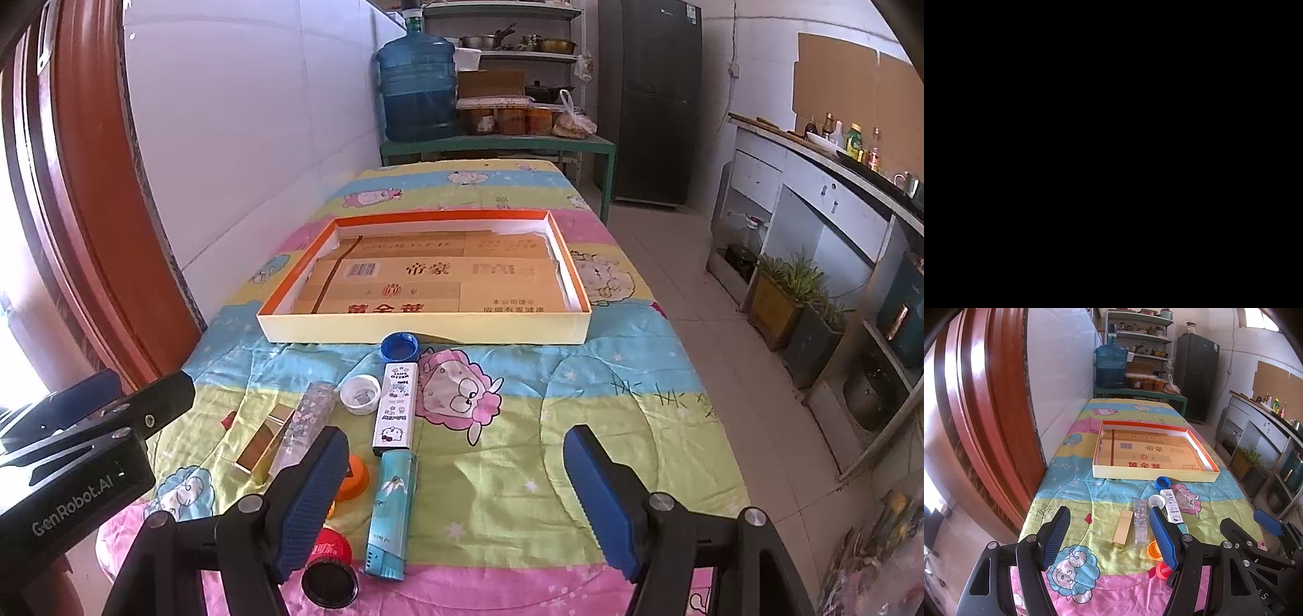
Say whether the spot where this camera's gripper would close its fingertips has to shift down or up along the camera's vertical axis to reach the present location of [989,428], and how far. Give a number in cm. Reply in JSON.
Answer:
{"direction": "up", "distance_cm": 9.7}

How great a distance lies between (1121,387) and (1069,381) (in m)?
0.775

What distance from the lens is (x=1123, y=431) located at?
1.507ft

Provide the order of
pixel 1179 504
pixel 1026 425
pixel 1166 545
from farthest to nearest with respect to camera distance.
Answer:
1. pixel 1179 504
2. pixel 1026 425
3. pixel 1166 545

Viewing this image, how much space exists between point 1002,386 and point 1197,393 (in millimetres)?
2407

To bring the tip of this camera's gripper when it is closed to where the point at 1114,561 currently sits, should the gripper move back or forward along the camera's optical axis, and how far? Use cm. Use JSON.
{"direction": "forward", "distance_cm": 4.7}

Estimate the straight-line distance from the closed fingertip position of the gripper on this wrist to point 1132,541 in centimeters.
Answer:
10.8

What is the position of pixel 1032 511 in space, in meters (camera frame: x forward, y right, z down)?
(0.228, -0.140, 0.075)

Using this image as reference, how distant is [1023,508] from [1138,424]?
0.406 m

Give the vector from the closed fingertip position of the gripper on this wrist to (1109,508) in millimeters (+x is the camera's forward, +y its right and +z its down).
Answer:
(115, -2, 32)

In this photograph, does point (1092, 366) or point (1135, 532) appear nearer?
point (1135, 532)

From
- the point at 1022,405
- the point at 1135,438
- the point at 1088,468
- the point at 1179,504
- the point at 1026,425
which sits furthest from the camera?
the point at 1135,438

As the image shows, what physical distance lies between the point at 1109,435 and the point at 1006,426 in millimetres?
305

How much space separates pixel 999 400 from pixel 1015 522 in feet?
1.101

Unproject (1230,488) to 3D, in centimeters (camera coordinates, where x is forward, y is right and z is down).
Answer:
(28.4, 31.3, 4.7)

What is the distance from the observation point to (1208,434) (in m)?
1.751

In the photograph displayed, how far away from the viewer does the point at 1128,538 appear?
0.206m

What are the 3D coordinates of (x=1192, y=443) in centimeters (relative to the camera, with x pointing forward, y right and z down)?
(41.8, 26.4, -8.8)

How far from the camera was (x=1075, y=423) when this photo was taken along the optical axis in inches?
20.00

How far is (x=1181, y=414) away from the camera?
114.9 cm

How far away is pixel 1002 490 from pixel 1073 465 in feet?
0.563

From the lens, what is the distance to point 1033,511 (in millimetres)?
228

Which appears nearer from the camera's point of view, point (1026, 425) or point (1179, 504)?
point (1026, 425)

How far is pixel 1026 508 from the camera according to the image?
0.916 feet

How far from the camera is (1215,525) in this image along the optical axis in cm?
21.1

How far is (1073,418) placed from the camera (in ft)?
1.681

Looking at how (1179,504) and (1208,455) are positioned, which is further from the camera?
(1208,455)
